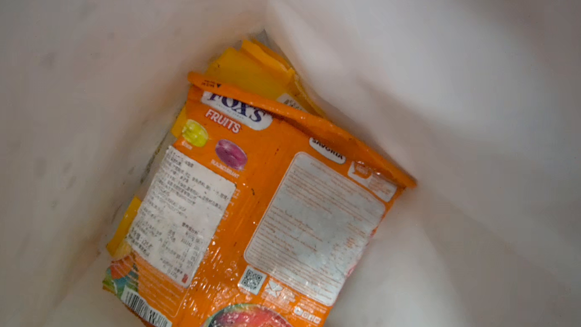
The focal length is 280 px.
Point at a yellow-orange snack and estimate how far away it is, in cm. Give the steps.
Pixel: (236, 249)
Endpoints: (154, 176), (339, 290)
Size in pixels = √((339 - 154)² + (290 - 176)²) = 217 px
True size ≈ 12.6 cm
Depth = focal length · true size / size in pixels = 280 · 12.6 / 217 = 16.3 cm
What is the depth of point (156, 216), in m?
0.170
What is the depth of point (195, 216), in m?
0.166
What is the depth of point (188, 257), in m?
0.166
